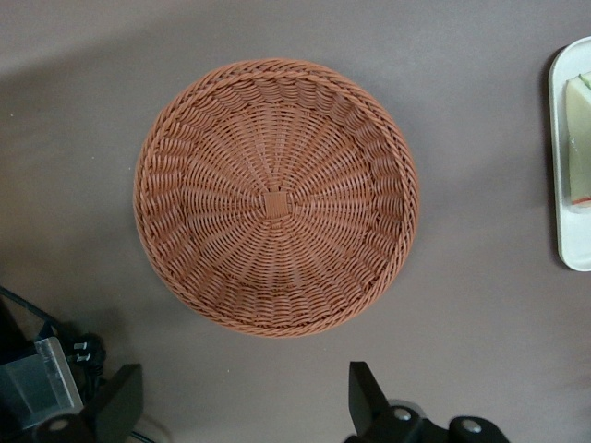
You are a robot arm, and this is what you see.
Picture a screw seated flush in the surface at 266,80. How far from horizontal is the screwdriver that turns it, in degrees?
22
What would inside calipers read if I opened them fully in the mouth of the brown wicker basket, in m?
0.274
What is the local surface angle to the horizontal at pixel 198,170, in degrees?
0
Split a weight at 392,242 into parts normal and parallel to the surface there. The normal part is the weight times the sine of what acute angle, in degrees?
29
